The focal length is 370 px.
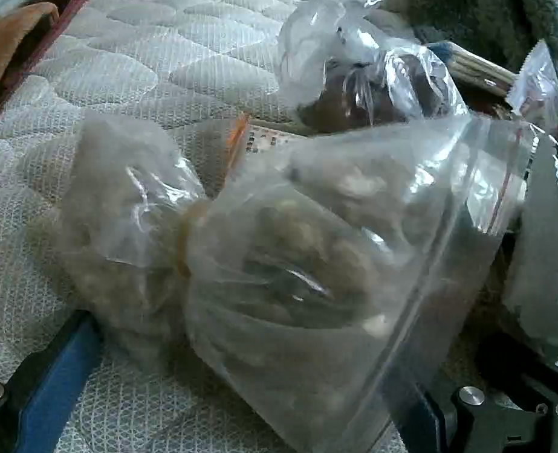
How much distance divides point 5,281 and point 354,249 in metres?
0.127

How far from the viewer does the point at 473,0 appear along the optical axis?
12.76 inches

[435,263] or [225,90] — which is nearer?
[435,263]

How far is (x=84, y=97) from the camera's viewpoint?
0.604ft

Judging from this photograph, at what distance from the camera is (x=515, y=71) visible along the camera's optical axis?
0.854 ft

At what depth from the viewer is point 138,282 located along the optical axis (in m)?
0.094

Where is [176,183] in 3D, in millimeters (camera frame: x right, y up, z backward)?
(-29, 12, -102)

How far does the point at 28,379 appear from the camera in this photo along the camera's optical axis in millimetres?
68

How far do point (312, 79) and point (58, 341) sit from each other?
0.403ft

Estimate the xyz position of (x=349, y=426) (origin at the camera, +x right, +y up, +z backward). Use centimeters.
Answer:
(1.9, -4.9, -8.2)

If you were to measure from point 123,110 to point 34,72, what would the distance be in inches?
4.05

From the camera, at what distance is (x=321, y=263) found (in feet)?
0.245

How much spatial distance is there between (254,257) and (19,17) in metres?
0.303

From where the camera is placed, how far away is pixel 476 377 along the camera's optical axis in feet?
0.378

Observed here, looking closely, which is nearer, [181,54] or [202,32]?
[181,54]

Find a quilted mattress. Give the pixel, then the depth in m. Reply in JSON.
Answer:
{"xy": [188, 30], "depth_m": 0.254}

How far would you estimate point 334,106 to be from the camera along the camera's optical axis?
0.133 meters

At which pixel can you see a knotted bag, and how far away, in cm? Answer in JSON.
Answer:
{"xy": [127, 217], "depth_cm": 9.4}

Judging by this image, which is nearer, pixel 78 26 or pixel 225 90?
pixel 225 90
